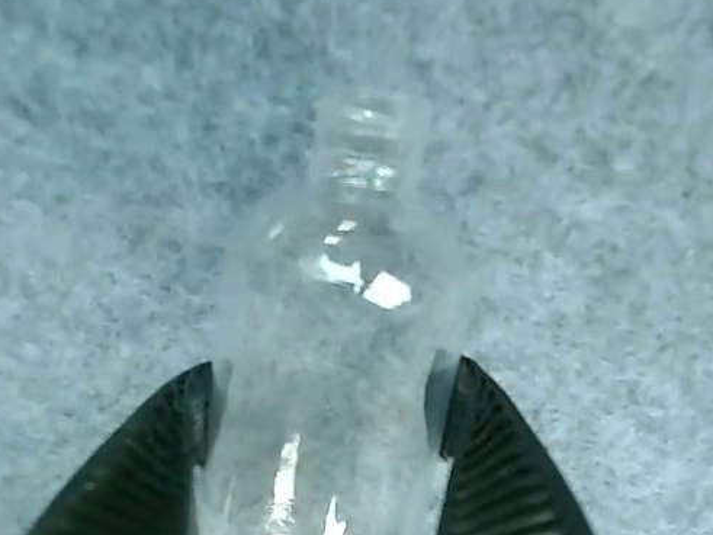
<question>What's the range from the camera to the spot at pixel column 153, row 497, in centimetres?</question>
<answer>8.8 centimetres</answer>
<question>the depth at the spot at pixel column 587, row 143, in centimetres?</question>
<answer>11.5 centimetres</answer>
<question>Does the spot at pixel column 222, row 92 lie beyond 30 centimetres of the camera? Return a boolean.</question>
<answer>false</answer>
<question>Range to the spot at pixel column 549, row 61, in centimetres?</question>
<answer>11.0 centimetres</answer>
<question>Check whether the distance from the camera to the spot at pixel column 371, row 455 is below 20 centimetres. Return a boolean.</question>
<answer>true</answer>
